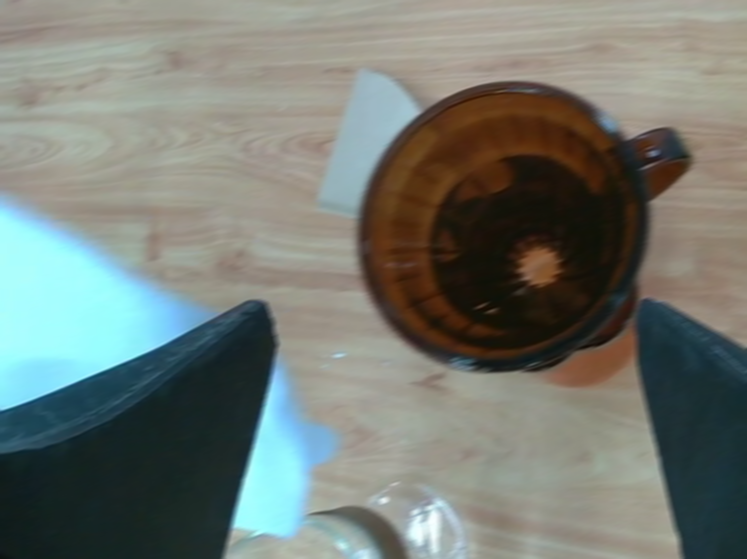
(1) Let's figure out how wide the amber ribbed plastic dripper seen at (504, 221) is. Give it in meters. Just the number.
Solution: 0.104
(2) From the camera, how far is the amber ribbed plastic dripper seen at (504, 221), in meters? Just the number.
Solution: 0.278
